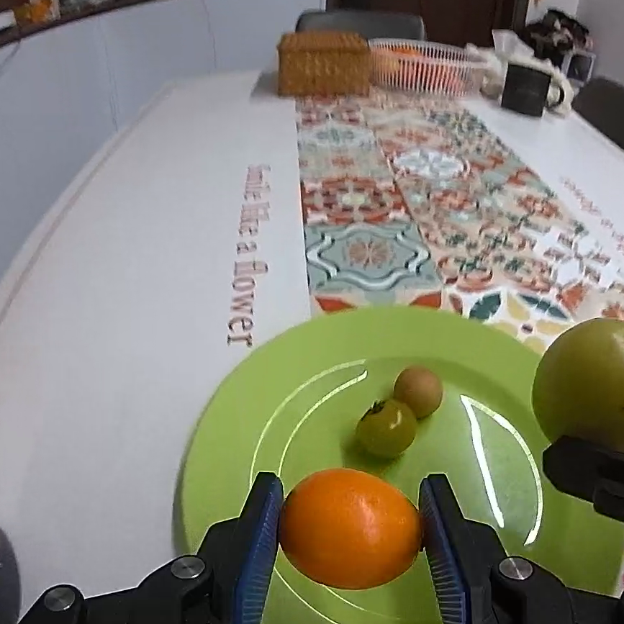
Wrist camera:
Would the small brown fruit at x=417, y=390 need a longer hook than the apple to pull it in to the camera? yes
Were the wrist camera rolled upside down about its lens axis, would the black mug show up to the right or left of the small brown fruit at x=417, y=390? left
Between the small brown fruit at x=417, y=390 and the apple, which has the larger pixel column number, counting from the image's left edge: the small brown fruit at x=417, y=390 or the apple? the apple
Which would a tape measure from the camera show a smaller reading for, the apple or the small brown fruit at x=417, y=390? the apple
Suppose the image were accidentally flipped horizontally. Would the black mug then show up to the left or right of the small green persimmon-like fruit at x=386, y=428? left
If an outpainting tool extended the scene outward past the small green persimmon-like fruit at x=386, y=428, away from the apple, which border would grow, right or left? left
